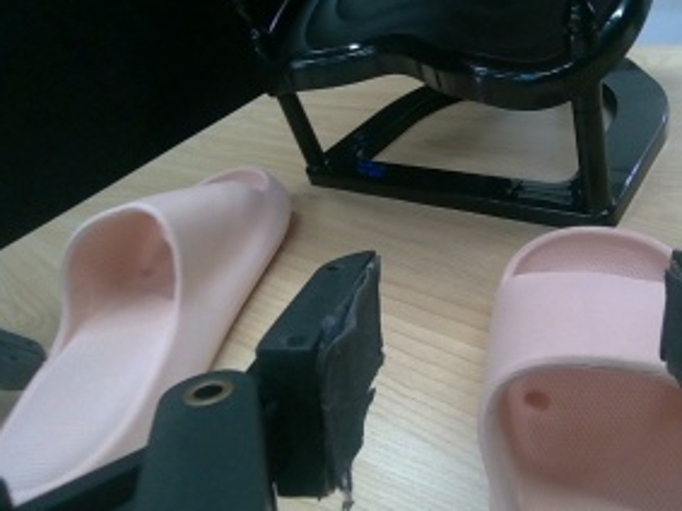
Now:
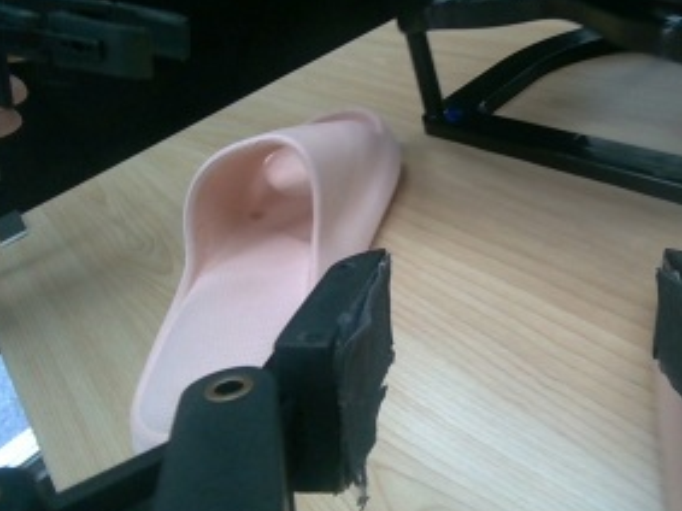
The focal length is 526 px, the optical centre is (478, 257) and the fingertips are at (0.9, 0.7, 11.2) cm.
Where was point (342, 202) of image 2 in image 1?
[212, 260]
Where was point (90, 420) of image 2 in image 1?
out of view
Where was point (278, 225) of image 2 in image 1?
[159, 283]
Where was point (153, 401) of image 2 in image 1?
[5, 465]
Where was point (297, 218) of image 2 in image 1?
[166, 278]
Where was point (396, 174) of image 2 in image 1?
[284, 224]
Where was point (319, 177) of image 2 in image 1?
[180, 240]
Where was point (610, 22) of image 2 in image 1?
[438, 75]
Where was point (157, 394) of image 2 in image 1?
[11, 457]
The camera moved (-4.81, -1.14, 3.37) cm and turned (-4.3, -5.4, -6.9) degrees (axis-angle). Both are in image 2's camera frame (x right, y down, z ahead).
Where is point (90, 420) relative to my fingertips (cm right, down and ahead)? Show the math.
Same point in image 1: out of view, so can't triangulate
Depth ≈ 26.2 cm
Right of the camera ≈ -19.6 cm
Down from the camera ≈ 8.2 cm
Offset = (right, down, depth) - fingertips = (-19.6, 8.2, 26.2) - (0.9, 0.7, 11.2) = (-20.5, 7.5, 15.0) cm
Would the fingertips close on that exact spot? no
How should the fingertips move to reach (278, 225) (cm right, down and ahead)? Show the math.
Same point in image 1: (159, 283)
Lens distortion: small
Without the rotation = (159, 283) rotated by (4.3, 5.4, 6.9) degrees = (224, 209)
Disparity in x = 224 - 278 = -54 px
Pixels from centre = 224 - 478 = -254 px
Depth = (focal length * move right - pixels from centre * move ahead) / disparity = (526 * (-4.81) - (-254) * 3.37) / (-54) = (-2530.06 - (-855.98)) / (-54) = -1674.08 / (-54) = 31.0 cm
Right of the camera = (x - centre x) * depth / focal length = (278 - 478) * 31.0 / 526 = -11.8 cm
Down from the camera = (y - centre y) * depth / focal length = (225 - 257) * 31.0 / 526 = -1.9 cm
Offset = (right, down, depth) - fingertips = (-11.8, -1.9, 31.0) - (0.9, 0.7, 11.2) = (-12.7, -2.6, 19.8) cm
Would the fingertips close on that exact spot? no
